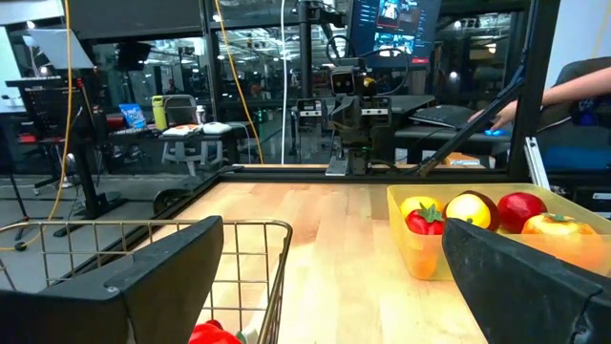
| pre-approach end effector alignment for the basket at pixel 249,315 (mm) | left: 77; down: 212 |
| range to the red fruit at pixel 520,204 from gripper tips (mm) | 394 |
| the basket at pixel 249,315 forward separation from the jaw tips along the approach axis (mm) | 176 |
